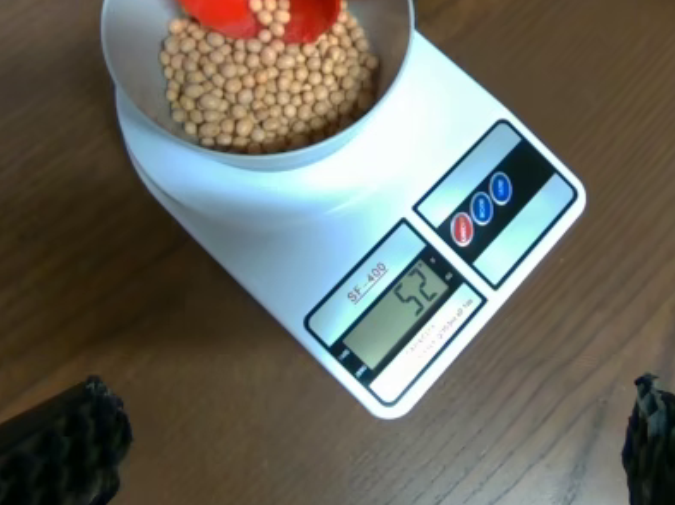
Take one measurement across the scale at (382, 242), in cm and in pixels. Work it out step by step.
Actual size ~ 15.1 cm
Edges: (236, 277), (450, 61)
Size in pixels = sqrt((450 - 236)**2 + (277 - 61)**2) = 304 px
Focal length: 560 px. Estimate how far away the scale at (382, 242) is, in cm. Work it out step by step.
Depth = focal length * actual size / size in pixels = 560 * 15.1 / 304 = 27.8 cm
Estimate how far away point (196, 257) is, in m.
0.27
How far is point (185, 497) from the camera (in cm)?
24.1
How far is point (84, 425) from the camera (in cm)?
8.9
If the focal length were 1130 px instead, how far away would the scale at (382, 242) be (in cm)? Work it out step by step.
Depth = focal length * actual size / size in pixels = 1130 * 15.1 / 304 = 56.1 cm
